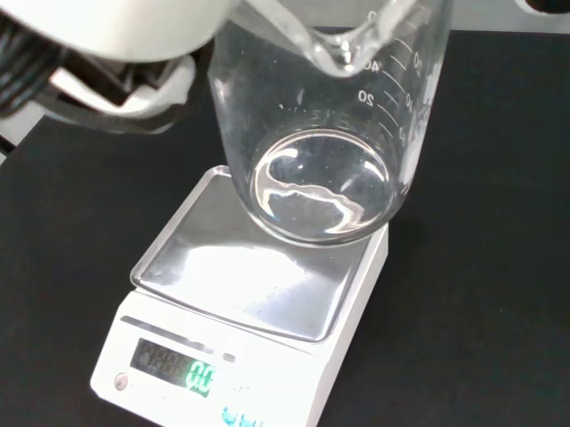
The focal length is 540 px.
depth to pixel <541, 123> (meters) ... 0.633
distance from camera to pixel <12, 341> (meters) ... 0.524
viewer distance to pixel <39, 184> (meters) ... 0.674
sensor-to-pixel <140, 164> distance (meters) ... 0.678
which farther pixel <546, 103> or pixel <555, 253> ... pixel <546, 103>
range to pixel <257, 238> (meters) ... 0.488
